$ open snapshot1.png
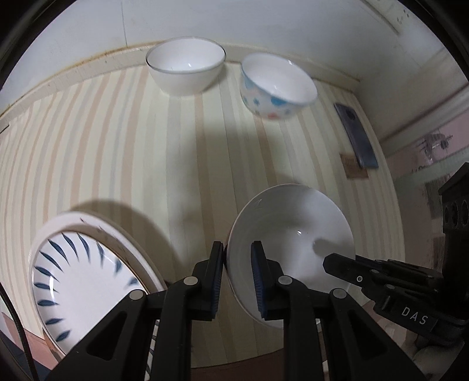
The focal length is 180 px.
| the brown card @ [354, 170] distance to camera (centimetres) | 27.4 |
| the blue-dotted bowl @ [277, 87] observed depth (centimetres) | 27.0 |
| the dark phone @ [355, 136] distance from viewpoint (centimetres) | 29.3 |
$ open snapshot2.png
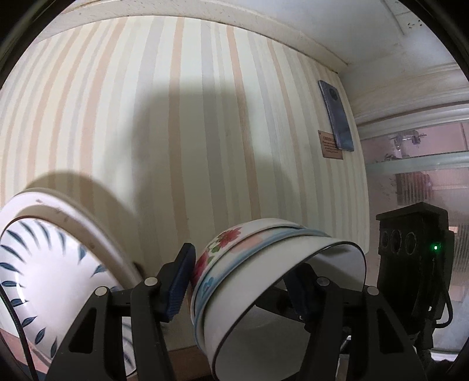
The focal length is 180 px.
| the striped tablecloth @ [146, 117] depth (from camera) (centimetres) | 15.6 |
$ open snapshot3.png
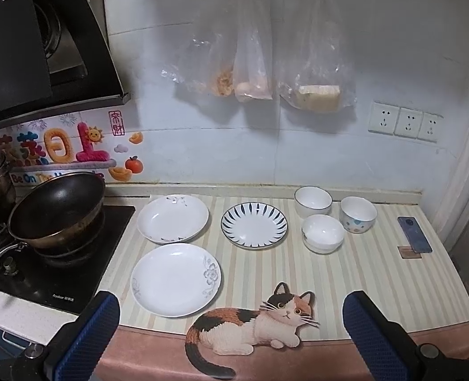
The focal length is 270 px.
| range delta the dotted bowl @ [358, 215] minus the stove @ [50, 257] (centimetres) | 11.9 |
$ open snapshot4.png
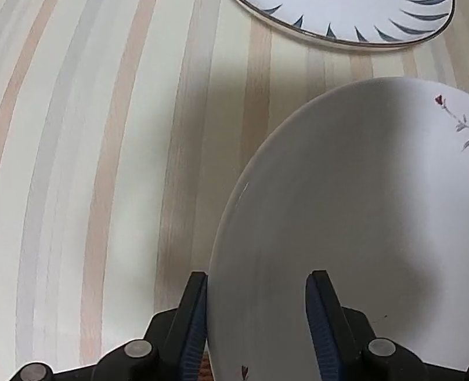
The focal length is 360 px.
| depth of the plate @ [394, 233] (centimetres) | 15.5 |
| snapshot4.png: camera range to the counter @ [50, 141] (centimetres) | 18.4 |
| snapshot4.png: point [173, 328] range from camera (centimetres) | 8.6 |
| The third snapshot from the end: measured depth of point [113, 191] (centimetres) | 14.1 |
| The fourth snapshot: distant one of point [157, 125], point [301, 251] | point [157, 125] |
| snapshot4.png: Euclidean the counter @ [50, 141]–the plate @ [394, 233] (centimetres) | 18.9 |
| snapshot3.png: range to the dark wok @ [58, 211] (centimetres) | 69.5 |
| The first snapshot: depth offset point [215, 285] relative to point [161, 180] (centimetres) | -11.2 |
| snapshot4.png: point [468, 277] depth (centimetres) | 15.0 |
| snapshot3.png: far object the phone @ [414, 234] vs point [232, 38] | phone @ [414, 234] |
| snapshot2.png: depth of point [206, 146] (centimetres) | 18.6 |
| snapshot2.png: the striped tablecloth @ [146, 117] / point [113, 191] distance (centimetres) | 8.2 |
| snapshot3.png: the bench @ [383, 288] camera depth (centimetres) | 55.4 |
